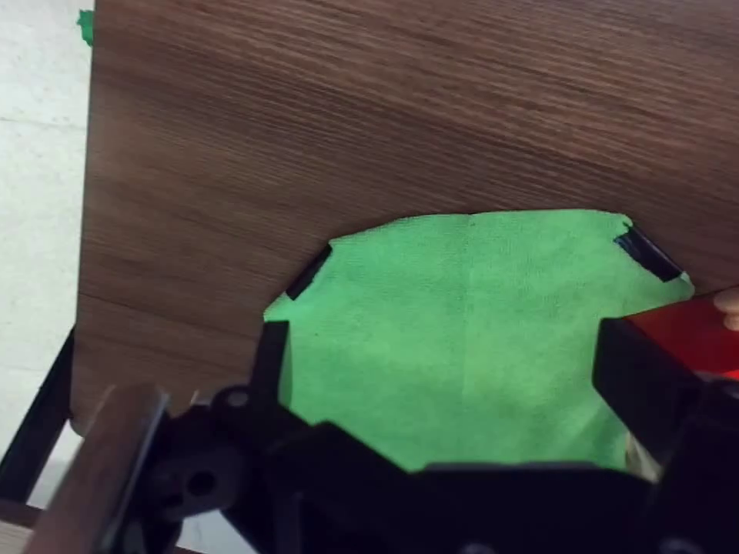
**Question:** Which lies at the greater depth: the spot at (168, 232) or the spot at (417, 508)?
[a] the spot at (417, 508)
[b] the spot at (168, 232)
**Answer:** b

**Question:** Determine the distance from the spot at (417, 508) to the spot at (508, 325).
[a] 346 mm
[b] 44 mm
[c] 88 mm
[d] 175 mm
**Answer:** a

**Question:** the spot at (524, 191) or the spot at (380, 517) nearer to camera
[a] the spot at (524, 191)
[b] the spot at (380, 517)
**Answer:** b

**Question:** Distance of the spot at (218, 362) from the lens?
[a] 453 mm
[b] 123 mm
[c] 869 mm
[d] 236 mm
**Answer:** a

